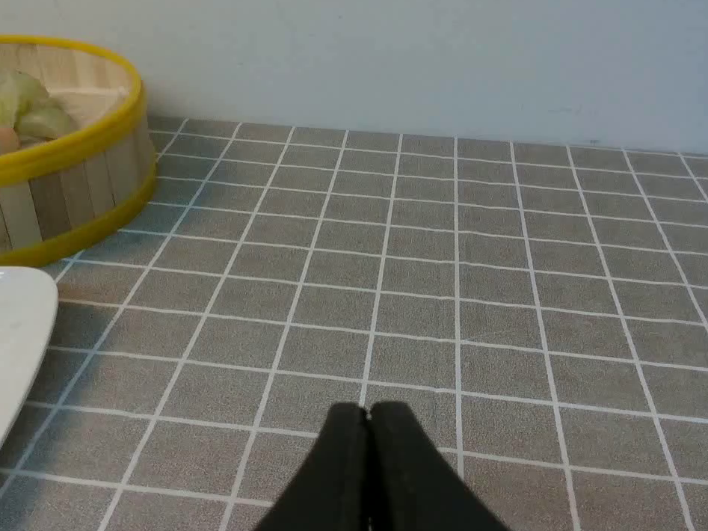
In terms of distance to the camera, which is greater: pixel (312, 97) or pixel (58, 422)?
pixel (312, 97)
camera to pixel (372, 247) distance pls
0.452 meters
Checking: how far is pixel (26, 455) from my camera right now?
0.298 meters
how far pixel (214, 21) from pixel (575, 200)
0.328 meters
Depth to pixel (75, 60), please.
0.560 meters
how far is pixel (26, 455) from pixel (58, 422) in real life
0.021 meters
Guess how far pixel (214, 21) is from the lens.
0.572 meters
